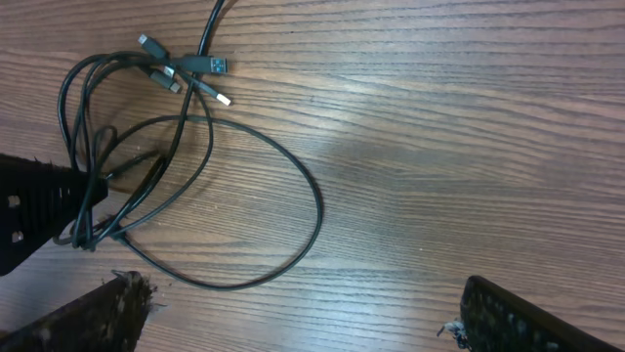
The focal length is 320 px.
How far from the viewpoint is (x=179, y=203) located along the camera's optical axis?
321mm

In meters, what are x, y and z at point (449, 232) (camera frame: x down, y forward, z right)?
(0.050, 0.273, 0.121)

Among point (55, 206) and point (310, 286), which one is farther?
point (310, 286)

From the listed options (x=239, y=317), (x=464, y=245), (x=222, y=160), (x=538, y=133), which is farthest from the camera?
(x=239, y=317)

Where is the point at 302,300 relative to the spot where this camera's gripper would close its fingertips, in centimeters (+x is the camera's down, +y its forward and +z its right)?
(9.1, 22.0, -0.7)

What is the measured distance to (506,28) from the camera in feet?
0.768

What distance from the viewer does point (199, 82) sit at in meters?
0.281

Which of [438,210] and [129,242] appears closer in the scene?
[438,210]

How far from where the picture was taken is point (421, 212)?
274 mm

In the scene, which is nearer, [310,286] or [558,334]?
[558,334]

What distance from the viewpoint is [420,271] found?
0.285 meters

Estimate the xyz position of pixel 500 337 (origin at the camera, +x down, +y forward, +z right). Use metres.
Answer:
(0.041, 0.079, 0.048)

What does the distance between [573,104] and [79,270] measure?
511 millimetres

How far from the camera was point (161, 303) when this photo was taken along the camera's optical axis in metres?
0.351

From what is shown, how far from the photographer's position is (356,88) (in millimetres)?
264

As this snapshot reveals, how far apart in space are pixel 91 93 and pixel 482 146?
0.368m

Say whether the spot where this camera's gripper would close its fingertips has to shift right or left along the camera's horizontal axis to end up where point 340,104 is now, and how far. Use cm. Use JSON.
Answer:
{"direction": "right", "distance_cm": 2.6}

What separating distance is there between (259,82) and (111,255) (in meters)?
0.257

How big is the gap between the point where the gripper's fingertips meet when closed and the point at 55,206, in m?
0.193

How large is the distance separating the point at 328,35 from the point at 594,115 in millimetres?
210

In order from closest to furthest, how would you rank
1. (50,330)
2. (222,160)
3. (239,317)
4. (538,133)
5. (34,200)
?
(50,330), (34,200), (538,133), (222,160), (239,317)

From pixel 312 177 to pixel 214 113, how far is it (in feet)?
0.354

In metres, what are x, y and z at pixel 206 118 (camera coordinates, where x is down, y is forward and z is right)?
(-0.051, 0.294, -0.096)

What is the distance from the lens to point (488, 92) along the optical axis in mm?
245

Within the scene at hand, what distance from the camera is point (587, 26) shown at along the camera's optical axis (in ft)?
0.736

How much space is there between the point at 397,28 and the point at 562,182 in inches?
6.97

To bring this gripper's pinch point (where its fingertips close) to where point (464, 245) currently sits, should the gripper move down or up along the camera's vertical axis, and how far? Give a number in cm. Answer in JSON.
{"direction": "down", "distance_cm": 2.7}
